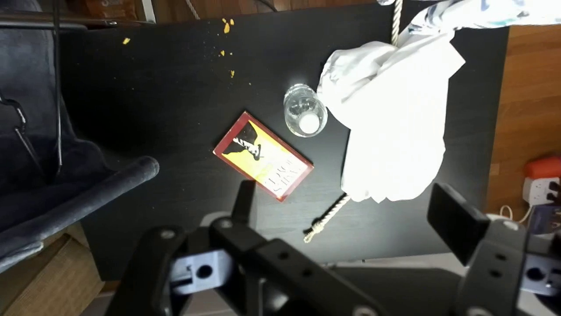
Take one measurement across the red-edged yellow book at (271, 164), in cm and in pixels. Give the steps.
Physical span ≈ 18.4 cm
Endpoints: (228, 130), (297, 185)
Apparent span = √((297 - 228)² + (185 - 130)²) = 88 px
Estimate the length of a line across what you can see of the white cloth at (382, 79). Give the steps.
Physical span ≈ 22.8 cm
Endpoints: (345, 49), (444, 130)
Apparent span = √((444 - 345)² + (130 - 49)²) = 128 px
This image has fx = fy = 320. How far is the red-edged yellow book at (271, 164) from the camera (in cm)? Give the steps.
Distance from the camera = focal length · physical span / apparent span = 320 · 18.4 / 88 = 66.9 cm
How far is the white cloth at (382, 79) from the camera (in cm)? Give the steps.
Distance from the camera = focal length · physical span / apparent span = 320 · 22.8 / 128 = 57.0 cm
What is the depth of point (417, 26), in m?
0.43
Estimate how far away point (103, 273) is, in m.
0.77
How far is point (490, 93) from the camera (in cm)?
62.8
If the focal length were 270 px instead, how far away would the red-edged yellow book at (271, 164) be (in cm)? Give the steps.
Distance from the camera = focal length · physical span / apparent span = 270 · 18.4 / 88 = 56.5 cm
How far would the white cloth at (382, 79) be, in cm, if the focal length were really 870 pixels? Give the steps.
Distance from the camera = focal length · physical span / apparent span = 870 · 22.8 / 128 = 155.0 cm
